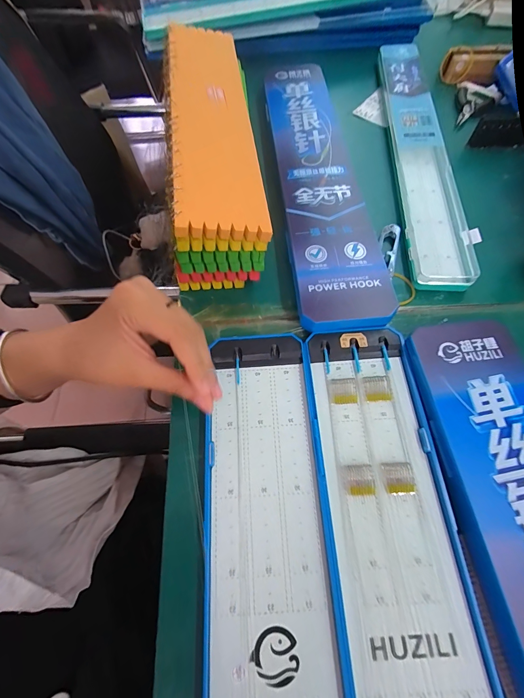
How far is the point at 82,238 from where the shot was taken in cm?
55.6

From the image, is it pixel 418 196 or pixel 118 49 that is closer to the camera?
pixel 418 196

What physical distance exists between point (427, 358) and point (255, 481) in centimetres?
17.2

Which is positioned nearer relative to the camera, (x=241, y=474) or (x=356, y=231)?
(x=241, y=474)

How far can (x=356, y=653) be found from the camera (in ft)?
0.637

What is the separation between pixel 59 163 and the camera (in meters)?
0.529

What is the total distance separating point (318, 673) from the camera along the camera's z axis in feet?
0.629

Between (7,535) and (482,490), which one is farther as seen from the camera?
(7,535)

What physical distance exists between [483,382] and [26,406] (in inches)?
21.52

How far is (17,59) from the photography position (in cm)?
60.4

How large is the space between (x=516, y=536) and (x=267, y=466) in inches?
6.73

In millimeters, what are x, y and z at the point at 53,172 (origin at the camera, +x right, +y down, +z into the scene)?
(-335, -285, 503)

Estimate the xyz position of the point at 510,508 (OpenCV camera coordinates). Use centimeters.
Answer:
(16.9, 10.8, 21.2)

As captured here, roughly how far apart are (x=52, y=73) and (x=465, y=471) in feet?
3.163

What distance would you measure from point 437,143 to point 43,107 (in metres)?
0.816

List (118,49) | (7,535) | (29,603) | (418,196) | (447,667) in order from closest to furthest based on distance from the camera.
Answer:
(447,667) → (29,603) → (7,535) → (418,196) → (118,49)

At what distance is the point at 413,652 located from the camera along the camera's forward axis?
0.639 ft

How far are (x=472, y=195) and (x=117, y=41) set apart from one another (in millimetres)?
1447

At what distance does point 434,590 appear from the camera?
207 millimetres

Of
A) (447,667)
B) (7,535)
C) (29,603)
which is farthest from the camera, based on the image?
(7,535)

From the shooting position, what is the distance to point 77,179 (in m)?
0.575

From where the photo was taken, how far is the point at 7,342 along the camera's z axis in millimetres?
258

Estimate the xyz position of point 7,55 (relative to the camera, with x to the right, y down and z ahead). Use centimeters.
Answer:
(-48.5, -56.1, 59.5)
